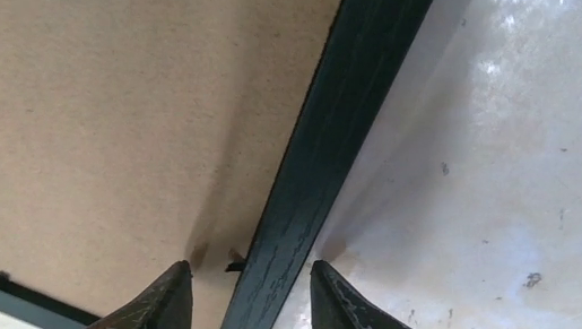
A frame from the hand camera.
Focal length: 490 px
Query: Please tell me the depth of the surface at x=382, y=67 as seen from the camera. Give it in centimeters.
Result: 11.1 cm
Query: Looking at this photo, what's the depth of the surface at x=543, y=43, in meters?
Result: 0.106 m
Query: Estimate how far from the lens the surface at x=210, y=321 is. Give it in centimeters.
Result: 16.8 cm
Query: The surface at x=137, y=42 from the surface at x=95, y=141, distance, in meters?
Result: 0.034 m
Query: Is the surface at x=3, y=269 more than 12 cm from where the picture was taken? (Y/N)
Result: Y
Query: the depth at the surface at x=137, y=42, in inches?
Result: 4.7 in
